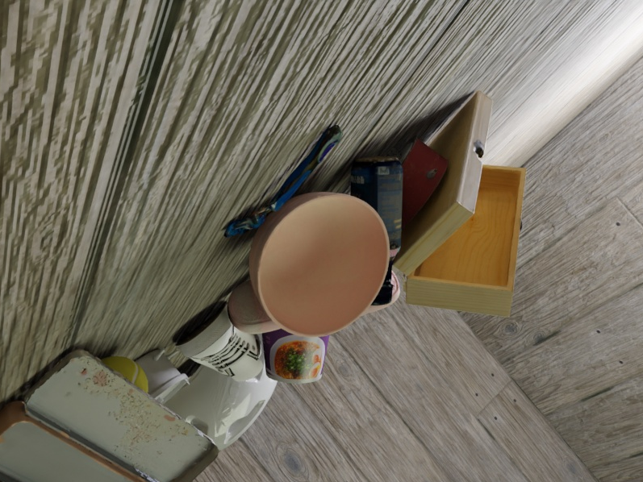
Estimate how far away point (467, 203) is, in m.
0.85
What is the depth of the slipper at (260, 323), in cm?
94.5
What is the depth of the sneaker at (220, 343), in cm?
103.2
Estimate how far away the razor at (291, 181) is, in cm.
64.9
